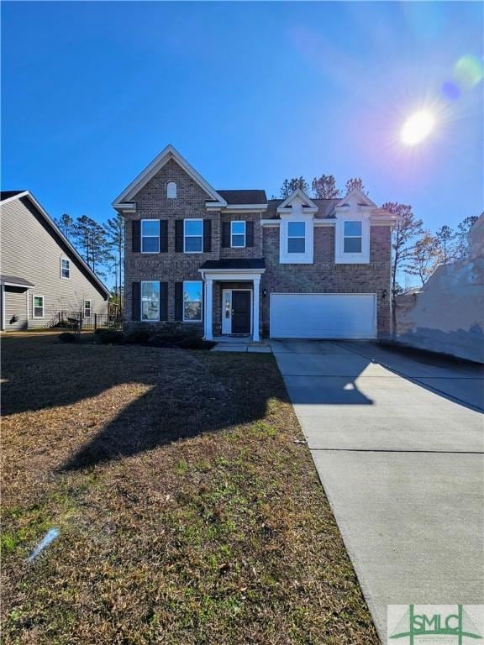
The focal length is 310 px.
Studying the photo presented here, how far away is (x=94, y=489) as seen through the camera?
255 centimetres

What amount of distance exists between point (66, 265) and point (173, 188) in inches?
543

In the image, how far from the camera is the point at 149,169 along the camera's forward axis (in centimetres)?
1426

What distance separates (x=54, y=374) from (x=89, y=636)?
6167 millimetres

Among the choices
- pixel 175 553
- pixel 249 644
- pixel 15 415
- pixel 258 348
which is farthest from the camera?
pixel 258 348

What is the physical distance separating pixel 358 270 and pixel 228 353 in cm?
846

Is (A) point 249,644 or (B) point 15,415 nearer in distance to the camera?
(A) point 249,644

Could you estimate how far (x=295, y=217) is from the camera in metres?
14.5

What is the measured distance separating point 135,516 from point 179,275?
13080 millimetres

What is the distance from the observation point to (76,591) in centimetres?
163

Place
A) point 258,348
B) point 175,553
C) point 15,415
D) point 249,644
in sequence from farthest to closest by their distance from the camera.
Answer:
point 258,348 > point 15,415 > point 175,553 > point 249,644

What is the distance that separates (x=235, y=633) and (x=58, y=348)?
36.0 feet

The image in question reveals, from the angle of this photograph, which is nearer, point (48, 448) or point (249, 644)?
point (249, 644)

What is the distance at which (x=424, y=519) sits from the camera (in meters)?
2.31

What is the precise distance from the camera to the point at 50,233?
21.6m

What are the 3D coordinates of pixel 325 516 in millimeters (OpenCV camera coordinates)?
(615, 1425, 2277)

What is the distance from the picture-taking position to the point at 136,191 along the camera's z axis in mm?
14641

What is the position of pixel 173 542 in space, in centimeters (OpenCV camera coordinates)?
(-44, 141, 198)

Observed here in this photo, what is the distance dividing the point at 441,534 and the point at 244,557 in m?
1.41

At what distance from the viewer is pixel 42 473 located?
110 inches

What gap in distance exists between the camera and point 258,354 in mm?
9477

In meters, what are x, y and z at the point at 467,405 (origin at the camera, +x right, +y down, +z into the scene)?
(3.67, 1.35, 5.03)

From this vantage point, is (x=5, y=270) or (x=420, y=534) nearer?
(x=420, y=534)
